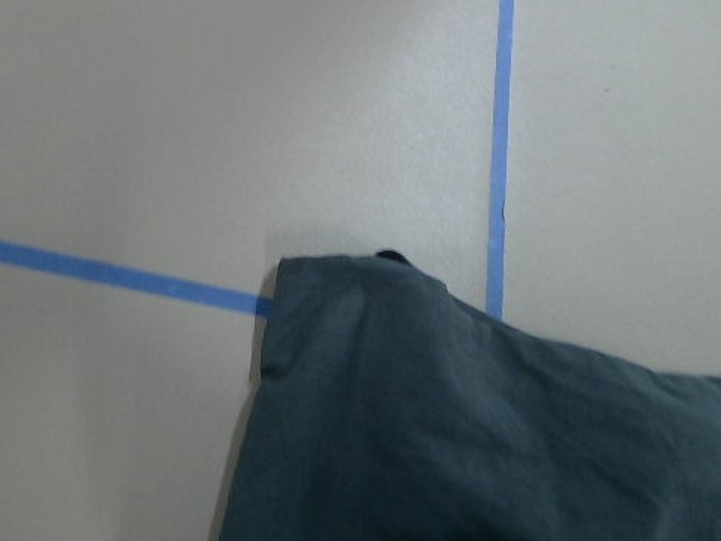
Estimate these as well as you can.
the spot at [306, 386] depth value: 32 centimeters
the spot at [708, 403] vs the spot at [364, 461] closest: the spot at [364, 461]
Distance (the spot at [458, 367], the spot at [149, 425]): 15 centimeters
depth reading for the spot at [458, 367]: 35 centimeters
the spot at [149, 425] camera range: 31 centimeters
